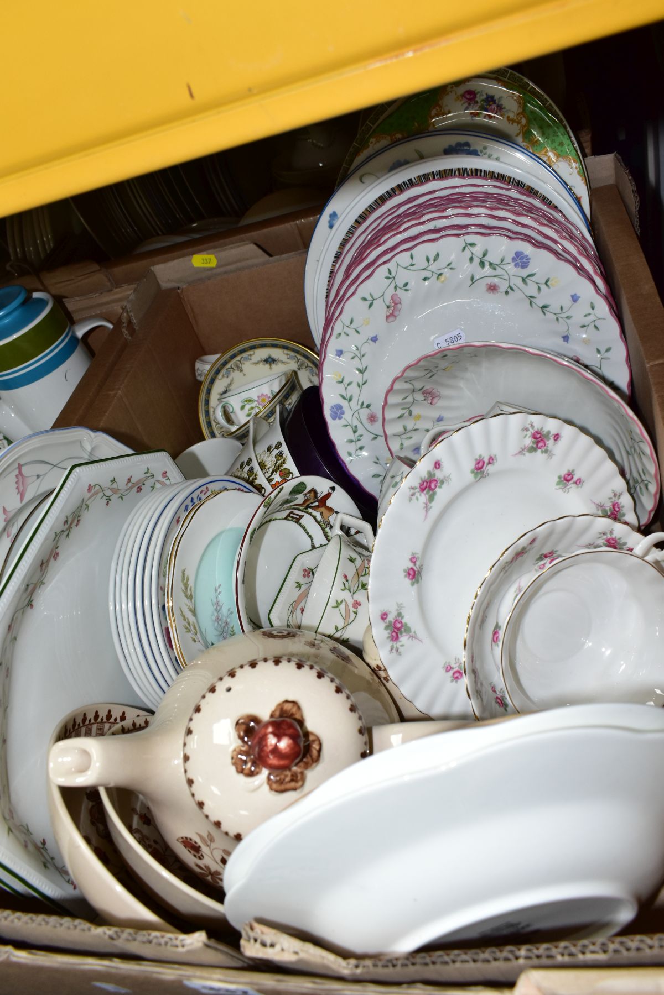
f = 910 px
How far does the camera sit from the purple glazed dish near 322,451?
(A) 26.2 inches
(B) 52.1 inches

A

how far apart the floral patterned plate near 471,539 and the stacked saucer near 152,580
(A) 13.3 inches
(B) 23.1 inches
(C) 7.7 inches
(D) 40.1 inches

C

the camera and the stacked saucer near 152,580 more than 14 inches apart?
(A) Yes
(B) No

A

